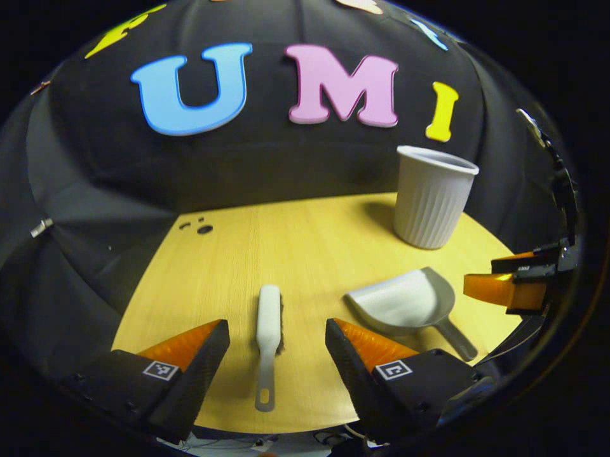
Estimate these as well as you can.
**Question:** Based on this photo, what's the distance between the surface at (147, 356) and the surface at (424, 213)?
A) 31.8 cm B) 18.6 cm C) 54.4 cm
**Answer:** C

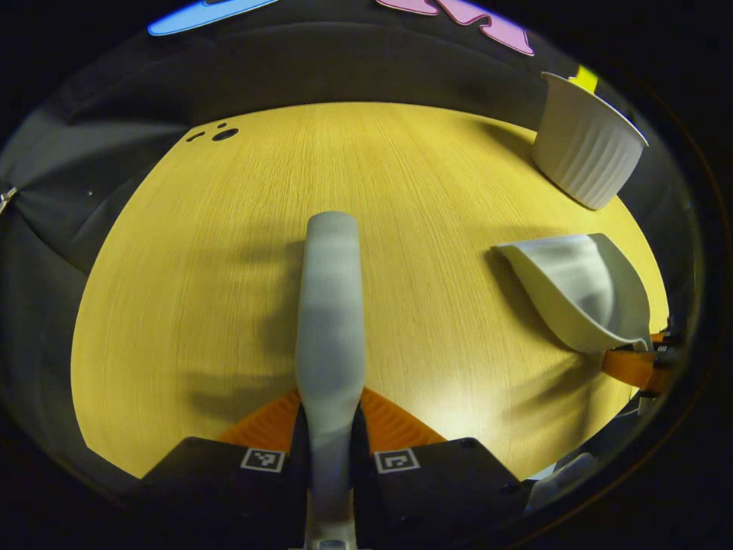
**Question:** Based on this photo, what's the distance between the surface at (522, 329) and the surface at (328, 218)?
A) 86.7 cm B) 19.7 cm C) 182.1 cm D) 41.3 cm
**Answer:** B

